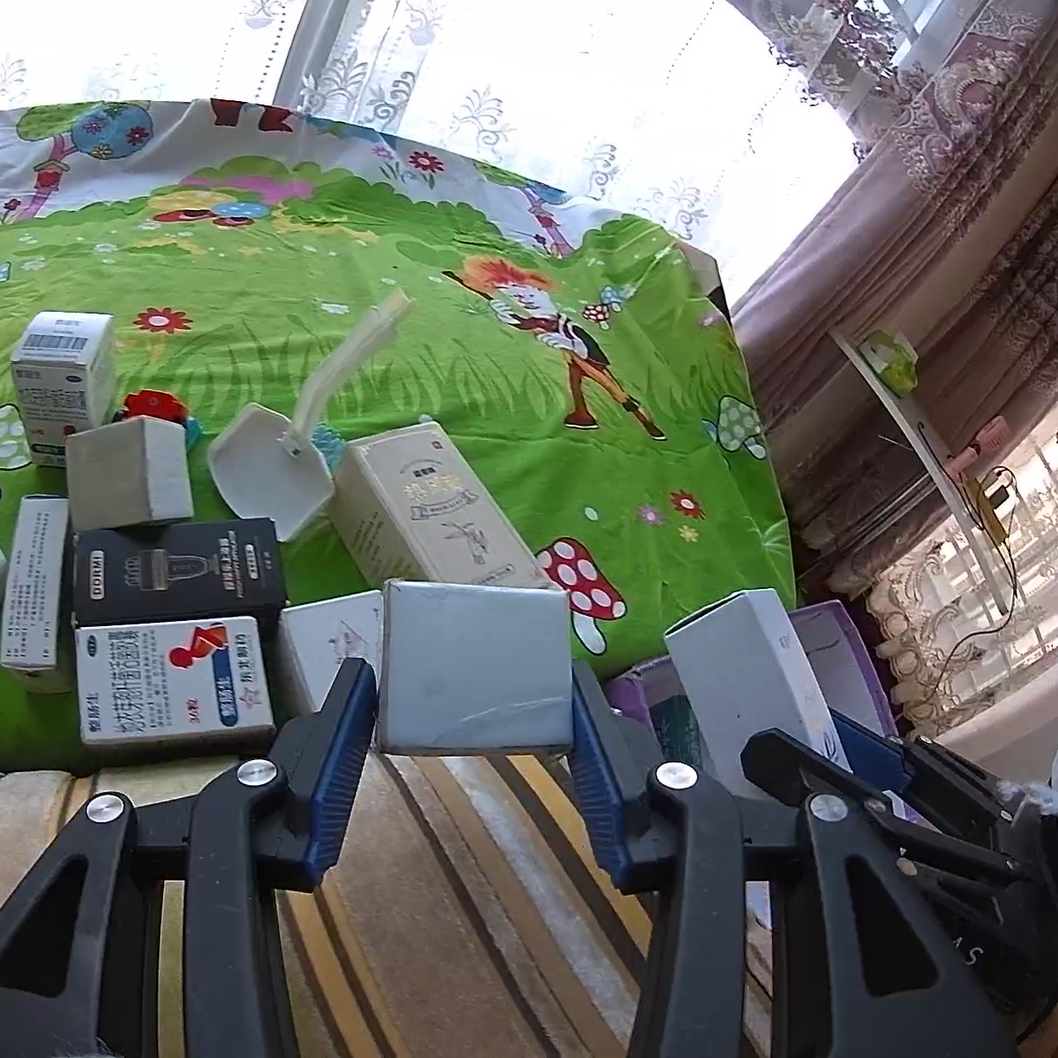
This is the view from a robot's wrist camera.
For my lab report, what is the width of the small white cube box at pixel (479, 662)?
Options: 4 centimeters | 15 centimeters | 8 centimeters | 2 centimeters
4 centimeters
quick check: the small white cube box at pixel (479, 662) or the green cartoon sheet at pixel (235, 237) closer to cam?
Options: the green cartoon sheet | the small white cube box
the small white cube box
